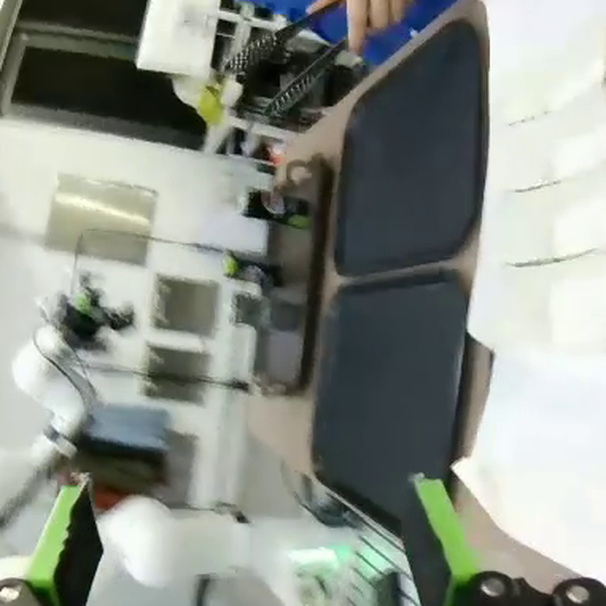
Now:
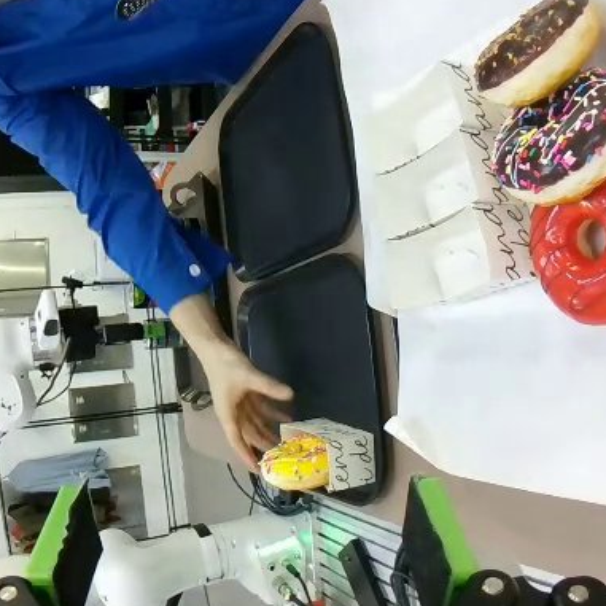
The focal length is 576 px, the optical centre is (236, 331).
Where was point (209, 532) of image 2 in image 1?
[247, 520]
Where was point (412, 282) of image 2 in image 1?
[520, 317]
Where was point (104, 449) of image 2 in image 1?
[167, 411]
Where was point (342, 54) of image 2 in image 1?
[491, 59]
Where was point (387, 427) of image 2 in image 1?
[455, 467]
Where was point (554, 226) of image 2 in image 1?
out of view
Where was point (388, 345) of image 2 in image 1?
[478, 380]
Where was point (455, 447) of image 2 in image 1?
[522, 508]
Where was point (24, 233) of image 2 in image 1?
[135, 180]
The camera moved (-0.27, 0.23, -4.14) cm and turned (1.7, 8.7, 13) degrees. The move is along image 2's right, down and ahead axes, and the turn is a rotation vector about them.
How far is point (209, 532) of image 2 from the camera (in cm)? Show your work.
Same point in image 1: (247, 520)
Lens distortion: too large to triangulate
Depth by eye ≈ 103.7 cm
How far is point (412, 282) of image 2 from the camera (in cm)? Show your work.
Same point in image 1: (520, 317)
Lens distortion: too large to triangulate
Depth by eye ≈ 45.8 cm
